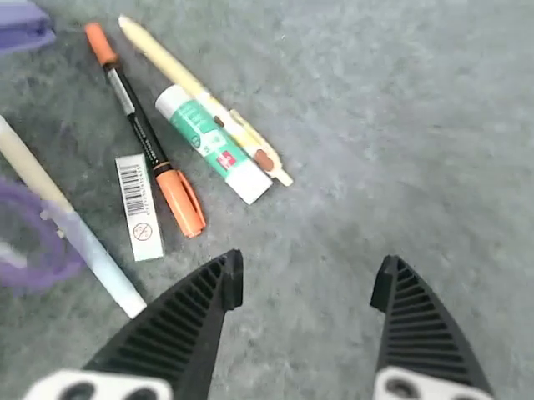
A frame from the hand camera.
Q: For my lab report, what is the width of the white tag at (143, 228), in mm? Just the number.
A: 15
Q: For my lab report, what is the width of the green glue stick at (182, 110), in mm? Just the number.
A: 18
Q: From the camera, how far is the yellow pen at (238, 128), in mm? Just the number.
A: 227
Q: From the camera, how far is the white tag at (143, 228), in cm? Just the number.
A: 20.6
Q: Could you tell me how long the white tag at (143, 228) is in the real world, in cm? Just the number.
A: 5.8
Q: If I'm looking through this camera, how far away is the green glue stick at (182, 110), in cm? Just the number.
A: 21.5
